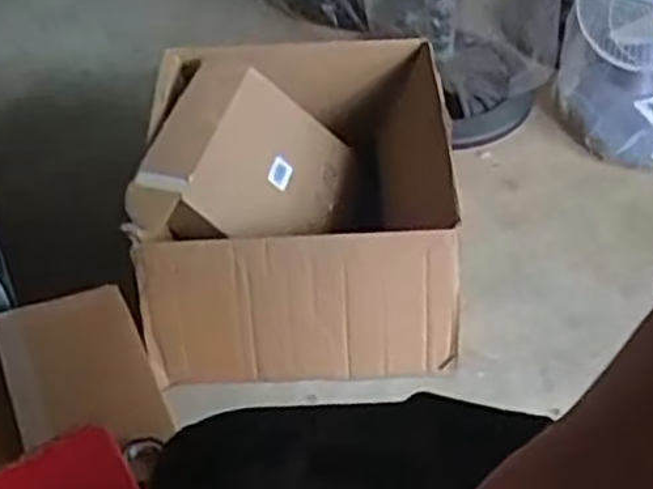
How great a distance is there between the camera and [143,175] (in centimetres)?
108.1

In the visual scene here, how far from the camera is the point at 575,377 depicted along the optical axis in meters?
1.225

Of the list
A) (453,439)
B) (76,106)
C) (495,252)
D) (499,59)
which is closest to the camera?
(453,439)

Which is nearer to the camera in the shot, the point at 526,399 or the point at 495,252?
the point at 526,399

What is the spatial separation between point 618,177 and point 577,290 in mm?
295

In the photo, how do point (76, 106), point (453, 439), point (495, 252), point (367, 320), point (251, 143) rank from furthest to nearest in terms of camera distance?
point (76, 106) > point (495, 252) > point (251, 143) > point (367, 320) > point (453, 439)

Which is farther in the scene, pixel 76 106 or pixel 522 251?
pixel 76 106

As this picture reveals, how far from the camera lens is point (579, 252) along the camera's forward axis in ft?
4.577

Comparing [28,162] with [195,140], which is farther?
[28,162]

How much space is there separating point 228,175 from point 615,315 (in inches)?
24.96

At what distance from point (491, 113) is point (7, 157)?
990mm

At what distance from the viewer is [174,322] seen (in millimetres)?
1044

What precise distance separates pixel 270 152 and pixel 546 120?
24.92 inches

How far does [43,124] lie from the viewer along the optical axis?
5.953ft

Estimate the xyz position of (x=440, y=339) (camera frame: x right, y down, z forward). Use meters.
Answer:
(0.147, 0.122, 1.087)

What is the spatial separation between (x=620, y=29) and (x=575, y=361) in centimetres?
55.1

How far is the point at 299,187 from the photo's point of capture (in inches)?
48.32

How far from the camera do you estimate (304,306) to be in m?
1.061

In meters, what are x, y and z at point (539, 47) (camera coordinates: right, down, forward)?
(0.377, -0.349, 1.468)

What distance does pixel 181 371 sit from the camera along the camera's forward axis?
1071mm

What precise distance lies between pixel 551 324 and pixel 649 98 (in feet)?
1.659

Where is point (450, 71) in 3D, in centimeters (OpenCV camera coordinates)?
(23.3, -32.5, 157.1)

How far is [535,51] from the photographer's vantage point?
1.464m
